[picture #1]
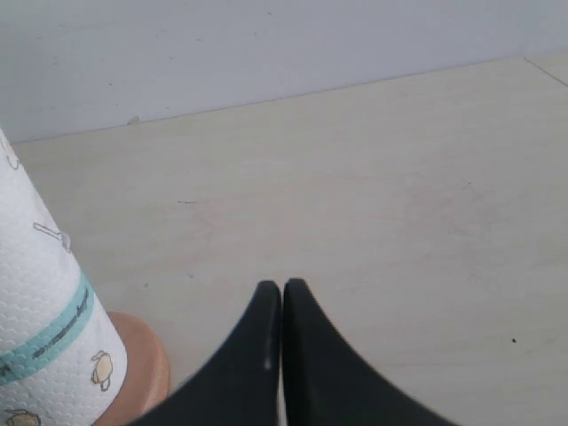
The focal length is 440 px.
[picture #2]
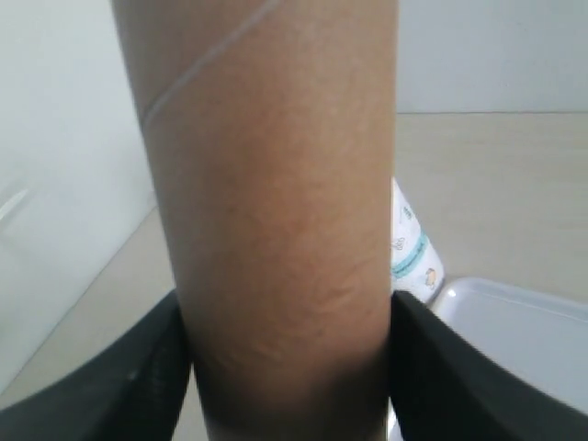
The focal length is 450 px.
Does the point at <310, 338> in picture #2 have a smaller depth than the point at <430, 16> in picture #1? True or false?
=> True.
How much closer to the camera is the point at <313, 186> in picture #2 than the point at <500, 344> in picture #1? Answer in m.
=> 0.207
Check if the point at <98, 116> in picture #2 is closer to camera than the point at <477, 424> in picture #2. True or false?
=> False.
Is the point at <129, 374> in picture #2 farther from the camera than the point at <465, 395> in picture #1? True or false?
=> False.
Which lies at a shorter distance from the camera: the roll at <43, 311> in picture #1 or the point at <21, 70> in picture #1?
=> roll at <43, 311> in picture #1
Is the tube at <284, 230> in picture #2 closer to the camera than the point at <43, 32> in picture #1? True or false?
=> True.
